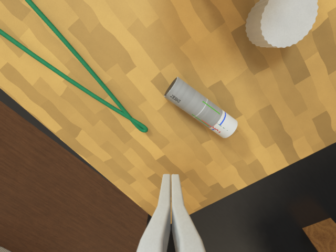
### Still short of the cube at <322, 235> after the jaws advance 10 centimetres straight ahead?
no

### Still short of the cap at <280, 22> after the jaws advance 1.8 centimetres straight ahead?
yes

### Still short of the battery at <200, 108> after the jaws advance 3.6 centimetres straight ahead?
yes

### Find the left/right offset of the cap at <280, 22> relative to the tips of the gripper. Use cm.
right by 7.2 centimetres

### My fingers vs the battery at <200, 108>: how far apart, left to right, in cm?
right by 2.5 centimetres

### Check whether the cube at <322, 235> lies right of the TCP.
yes

